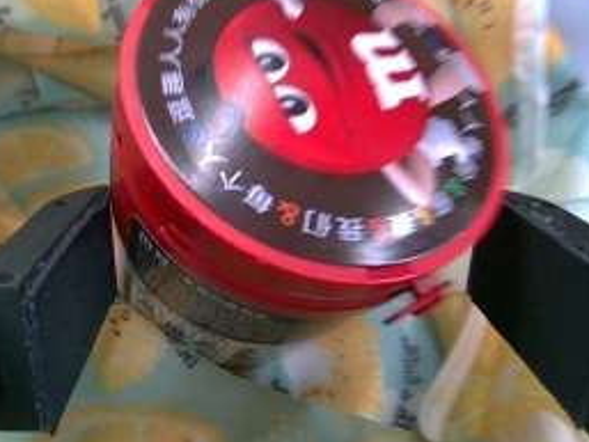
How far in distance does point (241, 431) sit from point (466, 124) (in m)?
0.074

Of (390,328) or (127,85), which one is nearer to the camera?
(127,85)

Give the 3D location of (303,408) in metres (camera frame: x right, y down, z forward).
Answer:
(0.002, 0.042, 0.112)

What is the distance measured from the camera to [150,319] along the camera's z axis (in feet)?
0.338

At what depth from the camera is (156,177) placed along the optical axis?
6.3 cm

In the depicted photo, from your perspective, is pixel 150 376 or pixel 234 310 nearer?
pixel 234 310

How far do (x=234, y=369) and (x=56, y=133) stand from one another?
0.268 ft

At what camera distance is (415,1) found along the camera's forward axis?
0.093 meters

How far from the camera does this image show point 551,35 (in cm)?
13.4

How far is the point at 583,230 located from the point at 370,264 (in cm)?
3.9

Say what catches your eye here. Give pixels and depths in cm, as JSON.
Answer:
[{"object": "red tin", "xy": [308, 131], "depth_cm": 7.0}]

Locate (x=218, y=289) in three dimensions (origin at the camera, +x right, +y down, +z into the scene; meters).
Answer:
(-0.012, 0.010, 0.074)

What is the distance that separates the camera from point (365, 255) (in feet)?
0.221

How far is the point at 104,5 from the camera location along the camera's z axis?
12.6 centimetres

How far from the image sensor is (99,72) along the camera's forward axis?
13.3 centimetres

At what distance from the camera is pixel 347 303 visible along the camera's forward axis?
73 millimetres

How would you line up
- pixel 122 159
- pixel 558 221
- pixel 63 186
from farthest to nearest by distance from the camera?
1. pixel 63 186
2. pixel 558 221
3. pixel 122 159
